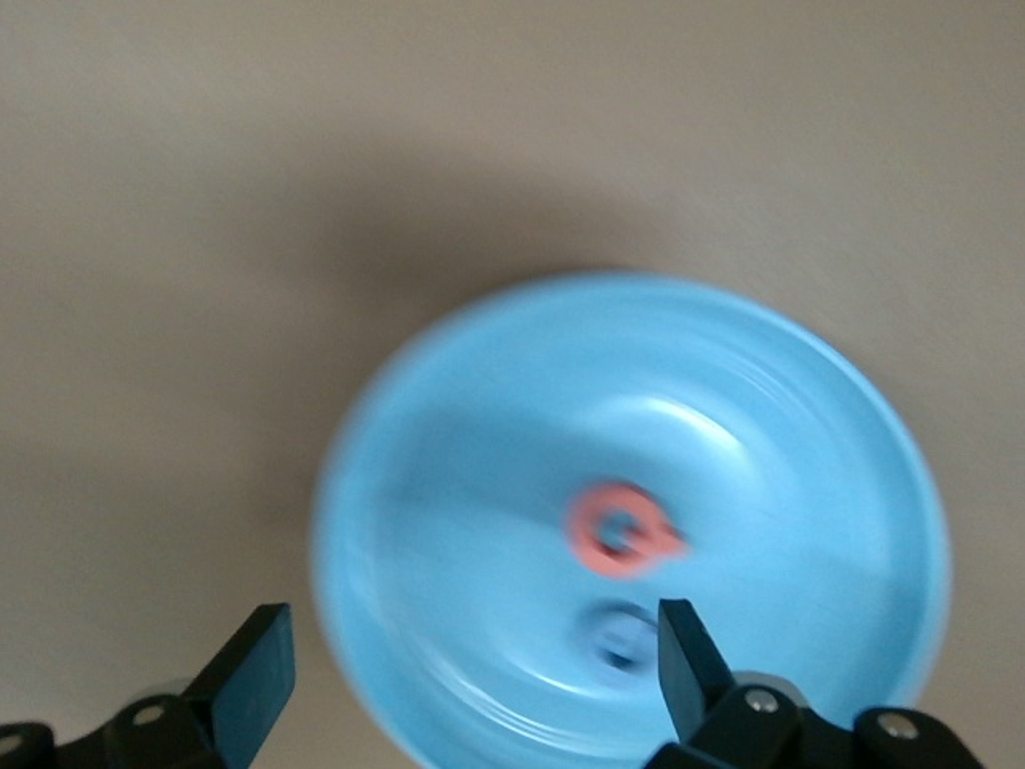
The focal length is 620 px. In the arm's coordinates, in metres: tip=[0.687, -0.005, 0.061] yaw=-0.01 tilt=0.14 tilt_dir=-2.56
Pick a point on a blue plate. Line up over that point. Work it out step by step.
Blue plate: at (482, 465)
Spot straight below the gripper: (501, 527)
Offset right in the image ≈ -0.006 m
Offset up in the image ≈ 0.023 m
Image right, in the arm's axes = (cos(yaw), sin(yaw)) = (cos(-0.01), sin(-0.01)) = (1.000, -0.010)
Image up, in the arm's axes = (-sin(yaw), cos(yaw)) = (0.010, 1.000)
Move = offset right · image right + offset up · image up = -0.006 · (1.000, -0.010) + 0.023 · (0.010, 1.000) = (-0.006, 0.023) m
Target = tip + move = (0.687, -0.005) + (-0.006, 0.023) = (0.681, 0.018) m
Distance to move = √((-0.006)² + 0.023²) = 0.024 m
Lined up before the move (within 0.02 m)? 0.024 ≥ 0.02, so no
